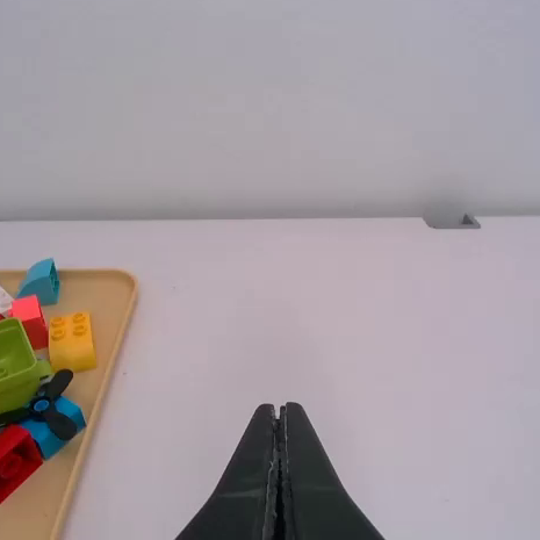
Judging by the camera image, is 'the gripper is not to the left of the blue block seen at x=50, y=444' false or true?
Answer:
true
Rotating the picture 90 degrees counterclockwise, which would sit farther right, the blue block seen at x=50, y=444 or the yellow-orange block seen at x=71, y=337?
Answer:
the blue block
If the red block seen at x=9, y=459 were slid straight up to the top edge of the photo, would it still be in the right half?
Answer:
no
